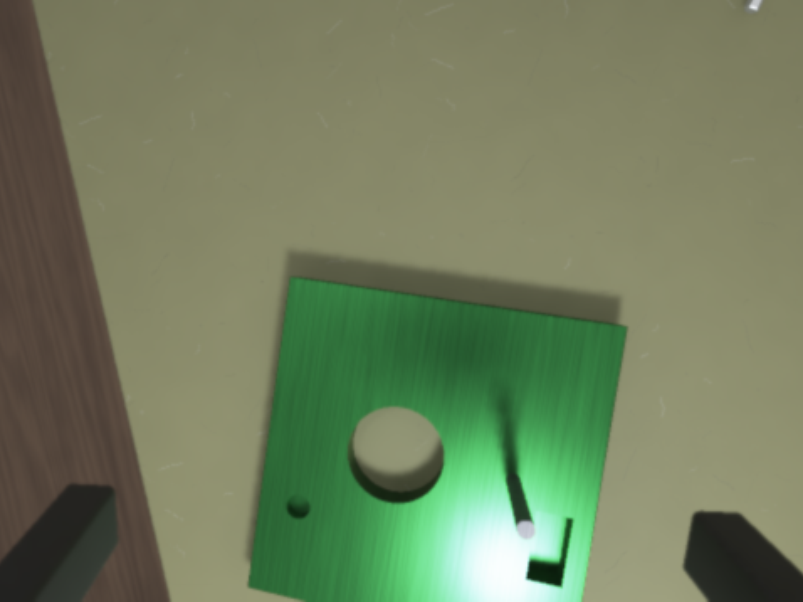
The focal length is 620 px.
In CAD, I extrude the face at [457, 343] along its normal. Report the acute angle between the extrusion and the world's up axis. 0°
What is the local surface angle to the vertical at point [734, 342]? 90°
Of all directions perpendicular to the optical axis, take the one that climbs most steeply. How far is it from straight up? 84°
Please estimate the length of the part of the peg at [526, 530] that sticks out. 0.06 m
